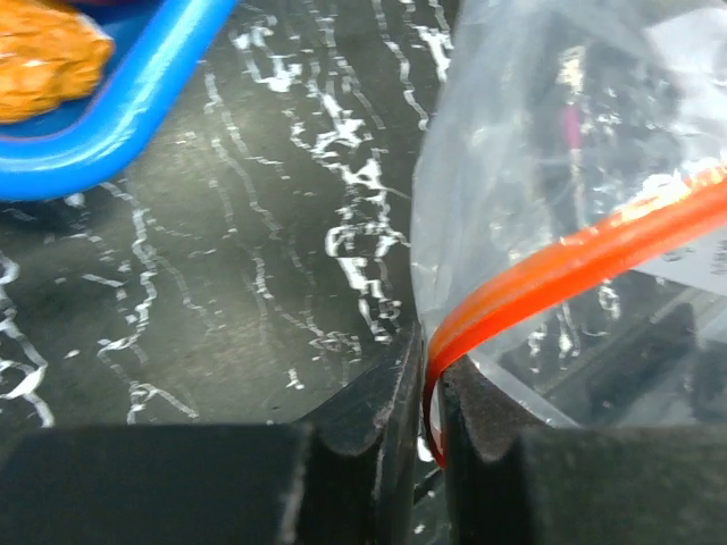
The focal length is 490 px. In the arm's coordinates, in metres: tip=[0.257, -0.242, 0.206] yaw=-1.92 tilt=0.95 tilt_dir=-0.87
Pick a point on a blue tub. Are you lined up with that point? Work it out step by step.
Blue tub: pixel (36, 159)
Where the gripper would land if lowered vertically: (254, 284)
Gap right in the image ≈ -0.096 m
Gap up in the image ≈ 0.054 m
Image right, in the arm's axes = (cos(yaw), sin(yaw)) = (cos(-1.92), sin(-1.92)) = (-0.342, -0.940)
Image up, in the arm's axes = (-sin(yaw), cos(yaw)) = (0.940, -0.342)
Move = gap right × image right + gap up × image up = -0.096 × (-0.342, -0.940) + 0.054 × (0.940, -0.342) = (0.084, 0.072) m
New position = tip + move = (0.257, -0.242) + (0.084, 0.072) = (0.341, -0.170) m
Length of the move = √(0.084² + 0.072²) = 0.111 m
Lined up (within 0.02 m)? 0.111 ≥ 0.02, so no
